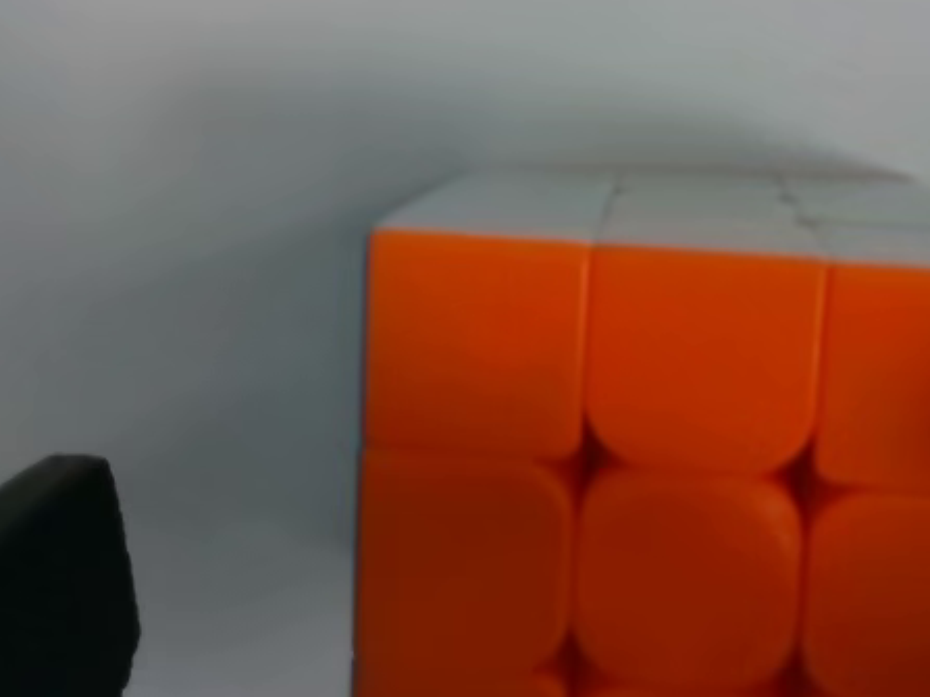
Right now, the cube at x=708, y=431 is 0.03 m from the gripper tips.
